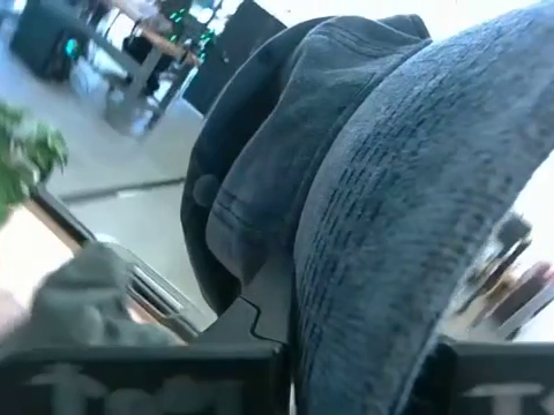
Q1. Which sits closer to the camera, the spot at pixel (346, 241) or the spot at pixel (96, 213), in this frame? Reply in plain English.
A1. The spot at pixel (346, 241) is closest.

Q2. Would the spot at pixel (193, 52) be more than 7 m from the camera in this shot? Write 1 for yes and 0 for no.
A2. 0

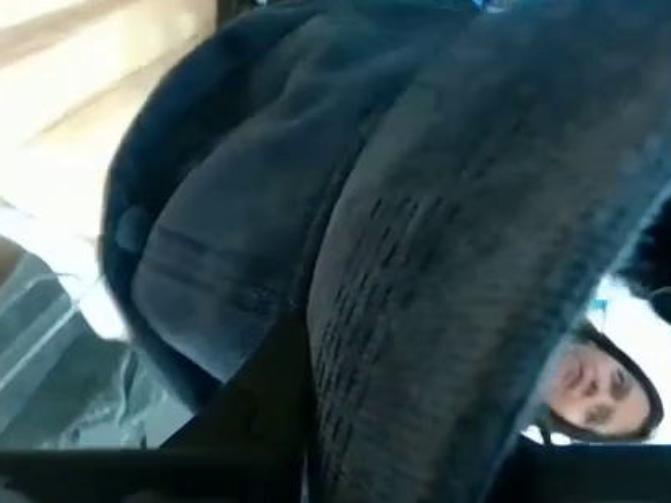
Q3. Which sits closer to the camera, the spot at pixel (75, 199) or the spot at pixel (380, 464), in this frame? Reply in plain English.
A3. The spot at pixel (380, 464) is closest.

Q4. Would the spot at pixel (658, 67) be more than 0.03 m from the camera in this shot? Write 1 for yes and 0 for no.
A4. 1

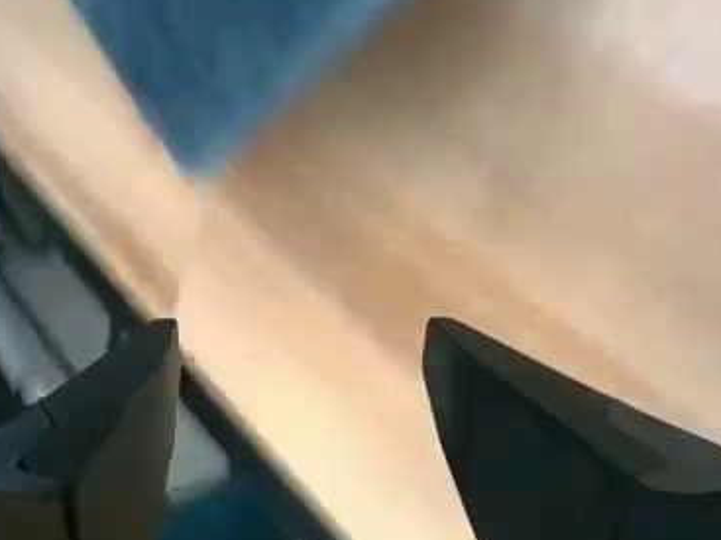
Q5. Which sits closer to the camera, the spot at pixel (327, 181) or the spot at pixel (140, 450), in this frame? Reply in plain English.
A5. The spot at pixel (140, 450) is closest.

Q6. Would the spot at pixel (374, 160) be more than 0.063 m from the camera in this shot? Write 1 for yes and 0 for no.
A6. 1

